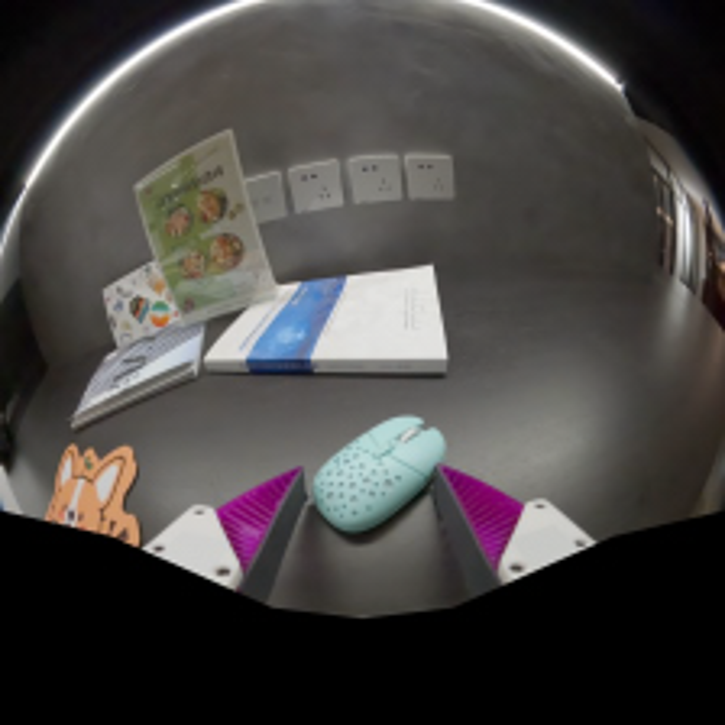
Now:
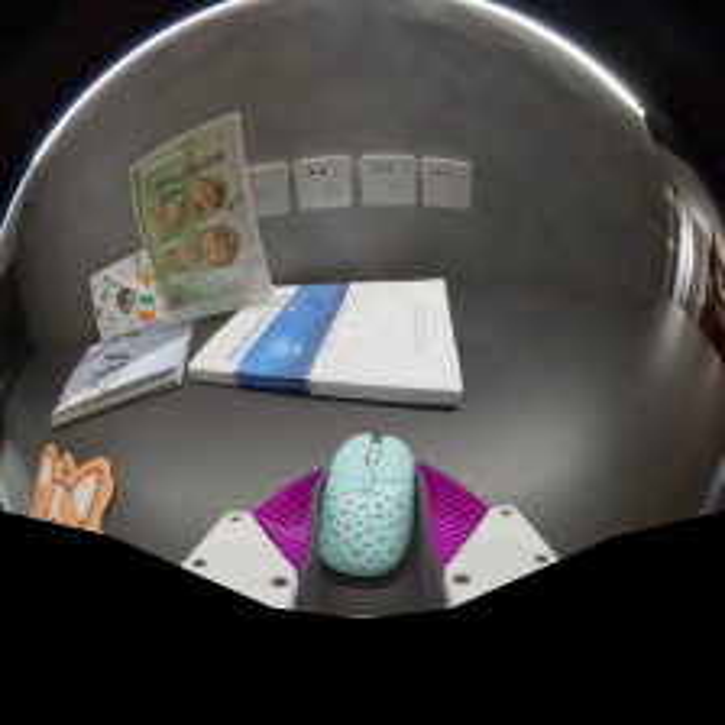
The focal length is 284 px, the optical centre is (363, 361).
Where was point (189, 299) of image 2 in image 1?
[200, 302]
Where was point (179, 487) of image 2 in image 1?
[198, 460]
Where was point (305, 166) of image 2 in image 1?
[298, 173]
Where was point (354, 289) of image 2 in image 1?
[350, 281]
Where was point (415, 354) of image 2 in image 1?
[406, 331]
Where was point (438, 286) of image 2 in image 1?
[427, 272]
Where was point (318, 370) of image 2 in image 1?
[320, 351]
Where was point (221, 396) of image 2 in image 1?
[235, 382]
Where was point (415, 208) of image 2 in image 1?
[402, 202]
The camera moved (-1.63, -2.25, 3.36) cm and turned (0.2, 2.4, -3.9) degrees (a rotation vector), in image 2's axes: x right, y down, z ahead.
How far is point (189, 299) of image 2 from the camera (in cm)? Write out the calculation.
Same point in image 1: (200, 302)
Lens distortion: too large to triangulate
Depth ≈ 39.5 cm
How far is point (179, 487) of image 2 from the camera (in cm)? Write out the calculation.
Same point in image 1: (198, 460)
Lens distortion: too large to triangulate
Depth ≈ 18.7 cm
